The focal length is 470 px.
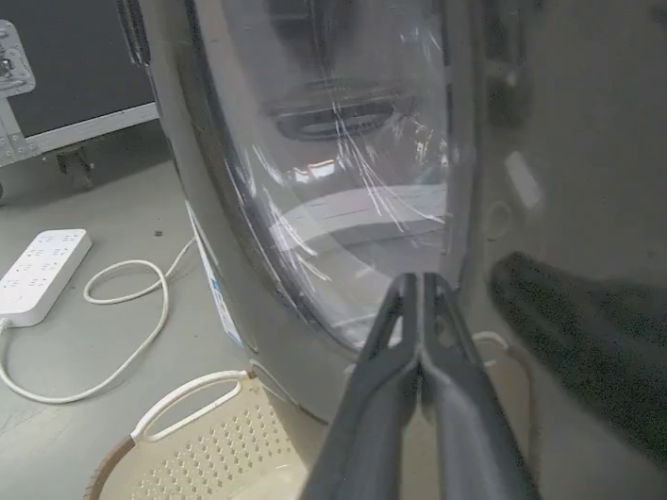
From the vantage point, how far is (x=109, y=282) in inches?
35.45

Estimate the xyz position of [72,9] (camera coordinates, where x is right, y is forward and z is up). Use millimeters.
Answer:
(-494, 961, 458)

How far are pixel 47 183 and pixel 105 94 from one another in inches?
12.20

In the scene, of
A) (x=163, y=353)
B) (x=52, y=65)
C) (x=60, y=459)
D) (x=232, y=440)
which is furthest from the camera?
(x=52, y=65)

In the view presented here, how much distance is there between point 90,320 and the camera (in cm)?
82.1

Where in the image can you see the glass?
[335,141]

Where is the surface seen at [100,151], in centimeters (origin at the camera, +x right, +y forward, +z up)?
(-60.8, 133.1, 26.0)

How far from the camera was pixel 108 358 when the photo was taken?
74.9 centimetres

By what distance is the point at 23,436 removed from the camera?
64.8 centimetres

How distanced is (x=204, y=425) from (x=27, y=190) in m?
0.977

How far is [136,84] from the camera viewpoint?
1093 millimetres

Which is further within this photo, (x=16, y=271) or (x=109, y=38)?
(x=109, y=38)

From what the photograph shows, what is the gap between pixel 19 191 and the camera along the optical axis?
1203 mm

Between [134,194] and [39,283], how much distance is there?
356mm

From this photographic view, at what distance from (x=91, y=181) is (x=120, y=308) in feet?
1.599

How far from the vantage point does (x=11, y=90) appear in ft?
3.128

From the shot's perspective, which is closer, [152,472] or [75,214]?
[152,472]

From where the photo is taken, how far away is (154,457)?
1.552ft
